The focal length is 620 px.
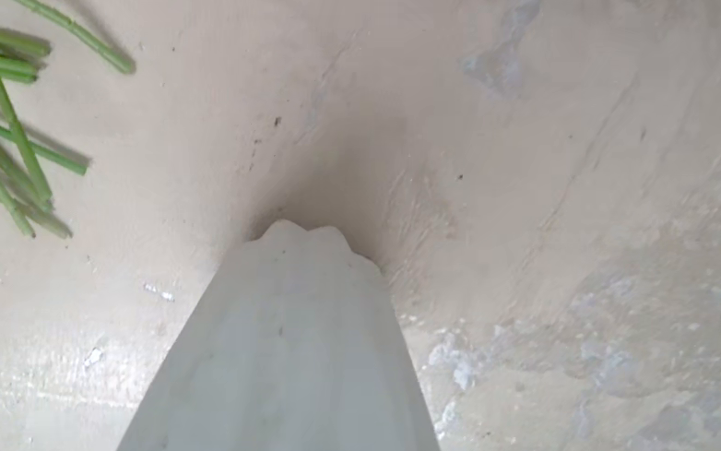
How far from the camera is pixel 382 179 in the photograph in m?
0.305

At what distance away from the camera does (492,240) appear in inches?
12.33

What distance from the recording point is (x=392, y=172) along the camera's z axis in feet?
1.001

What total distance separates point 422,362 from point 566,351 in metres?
0.064

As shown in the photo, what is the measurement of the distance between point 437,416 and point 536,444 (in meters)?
0.046

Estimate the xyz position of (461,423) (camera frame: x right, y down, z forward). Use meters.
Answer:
(0.043, 0.087, 0.327)

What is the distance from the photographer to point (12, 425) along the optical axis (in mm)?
315

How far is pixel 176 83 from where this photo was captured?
11.47 inches

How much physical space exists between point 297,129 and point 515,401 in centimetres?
15.8

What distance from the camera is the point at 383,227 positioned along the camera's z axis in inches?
12.16

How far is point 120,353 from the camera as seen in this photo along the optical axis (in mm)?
312

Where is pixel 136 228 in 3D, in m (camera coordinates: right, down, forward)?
(-0.114, 0.002, 0.302)

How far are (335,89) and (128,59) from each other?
10.3 centimetres

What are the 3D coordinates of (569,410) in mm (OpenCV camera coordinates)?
(91, 78, 329)

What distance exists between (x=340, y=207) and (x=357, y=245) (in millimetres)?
19

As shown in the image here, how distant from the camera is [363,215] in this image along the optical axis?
0.307m

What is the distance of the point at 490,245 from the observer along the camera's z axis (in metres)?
0.313

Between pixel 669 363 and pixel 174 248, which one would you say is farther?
pixel 669 363

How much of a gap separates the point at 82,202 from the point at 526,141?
0.216m

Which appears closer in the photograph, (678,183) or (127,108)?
(127,108)
